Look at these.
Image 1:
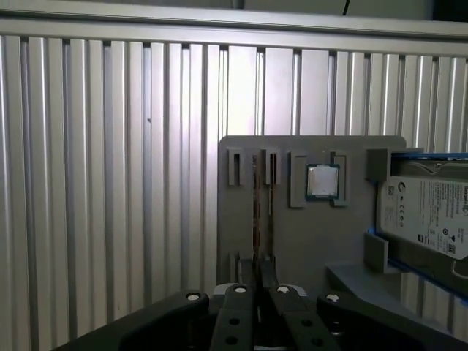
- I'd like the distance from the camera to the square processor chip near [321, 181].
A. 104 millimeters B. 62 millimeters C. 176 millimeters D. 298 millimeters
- D
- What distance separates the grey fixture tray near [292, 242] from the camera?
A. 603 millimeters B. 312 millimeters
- B
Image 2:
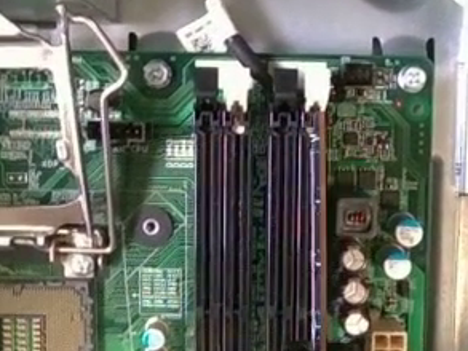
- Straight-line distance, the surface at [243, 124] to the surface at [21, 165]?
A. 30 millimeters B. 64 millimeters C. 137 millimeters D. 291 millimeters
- B
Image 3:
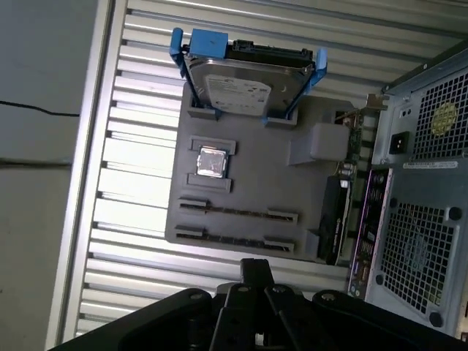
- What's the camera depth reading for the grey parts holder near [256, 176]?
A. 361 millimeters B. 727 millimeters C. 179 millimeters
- A
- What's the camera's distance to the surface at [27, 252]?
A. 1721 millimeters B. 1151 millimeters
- B
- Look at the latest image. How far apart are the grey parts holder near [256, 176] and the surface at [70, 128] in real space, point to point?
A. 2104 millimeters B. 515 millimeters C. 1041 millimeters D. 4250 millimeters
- C
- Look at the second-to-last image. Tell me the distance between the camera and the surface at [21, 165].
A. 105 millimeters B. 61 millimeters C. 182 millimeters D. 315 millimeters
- C
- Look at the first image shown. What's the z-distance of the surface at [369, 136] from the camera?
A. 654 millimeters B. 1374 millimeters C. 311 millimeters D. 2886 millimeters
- C
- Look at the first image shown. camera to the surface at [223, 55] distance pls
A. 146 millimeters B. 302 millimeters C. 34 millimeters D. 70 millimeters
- B
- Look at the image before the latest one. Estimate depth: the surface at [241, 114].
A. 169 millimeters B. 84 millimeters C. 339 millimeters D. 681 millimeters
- A
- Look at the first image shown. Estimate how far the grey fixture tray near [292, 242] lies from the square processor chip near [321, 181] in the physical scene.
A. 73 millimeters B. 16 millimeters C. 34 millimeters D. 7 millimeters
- A
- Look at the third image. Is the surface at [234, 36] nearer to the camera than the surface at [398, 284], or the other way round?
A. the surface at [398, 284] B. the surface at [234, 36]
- A
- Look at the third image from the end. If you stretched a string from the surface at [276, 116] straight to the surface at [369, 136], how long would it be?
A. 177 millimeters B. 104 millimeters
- B
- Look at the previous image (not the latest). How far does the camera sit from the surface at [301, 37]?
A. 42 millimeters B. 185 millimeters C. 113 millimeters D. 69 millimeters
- B
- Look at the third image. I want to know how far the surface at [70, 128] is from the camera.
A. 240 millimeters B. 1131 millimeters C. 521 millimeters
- B
